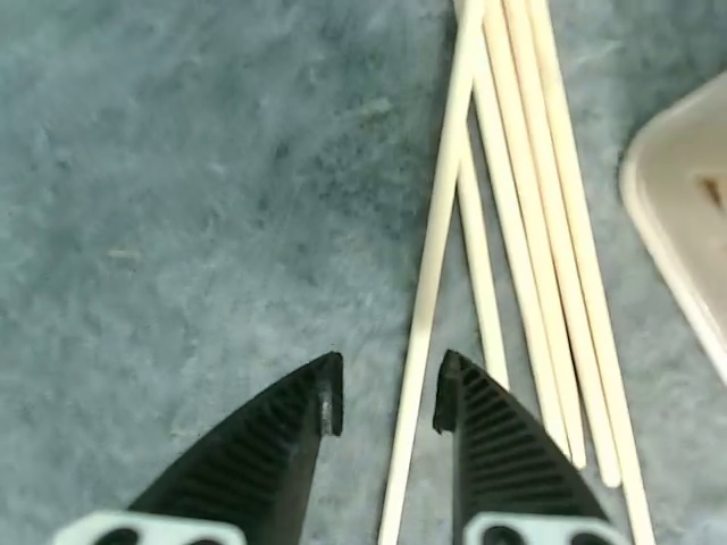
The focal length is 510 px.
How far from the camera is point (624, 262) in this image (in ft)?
0.472

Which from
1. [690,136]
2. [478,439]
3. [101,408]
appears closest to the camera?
[478,439]

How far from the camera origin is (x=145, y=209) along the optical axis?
13.8 cm

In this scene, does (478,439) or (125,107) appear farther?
(125,107)

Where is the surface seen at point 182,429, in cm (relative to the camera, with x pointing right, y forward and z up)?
(-5.6, 14.8, -4.5)

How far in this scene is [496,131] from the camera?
135 millimetres

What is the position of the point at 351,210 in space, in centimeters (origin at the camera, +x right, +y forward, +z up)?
(-0.7, 13.9, 1.7)

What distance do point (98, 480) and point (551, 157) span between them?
6.22 inches

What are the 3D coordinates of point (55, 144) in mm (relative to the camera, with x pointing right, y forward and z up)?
(-84, 134, 34)

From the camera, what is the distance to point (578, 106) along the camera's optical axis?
0.448ft

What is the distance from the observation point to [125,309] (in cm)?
14.2

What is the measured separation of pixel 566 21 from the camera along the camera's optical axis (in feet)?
0.436

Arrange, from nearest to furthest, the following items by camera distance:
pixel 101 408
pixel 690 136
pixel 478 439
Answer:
1. pixel 478 439
2. pixel 690 136
3. pixel 101 408

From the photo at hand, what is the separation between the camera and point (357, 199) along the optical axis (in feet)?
0.455

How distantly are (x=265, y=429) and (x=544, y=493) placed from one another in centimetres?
5.1

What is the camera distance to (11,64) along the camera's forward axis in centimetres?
13.1

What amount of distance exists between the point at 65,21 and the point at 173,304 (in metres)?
0.077

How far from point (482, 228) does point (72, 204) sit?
11.0 centimetres

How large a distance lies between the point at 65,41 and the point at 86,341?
79 millimetres

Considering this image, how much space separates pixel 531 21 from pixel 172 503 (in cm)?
13.3

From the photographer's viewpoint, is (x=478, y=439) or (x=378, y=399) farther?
(x=378, y=399)

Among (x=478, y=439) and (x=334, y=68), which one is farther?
(x=334, y=68)

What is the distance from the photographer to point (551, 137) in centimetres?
13.7
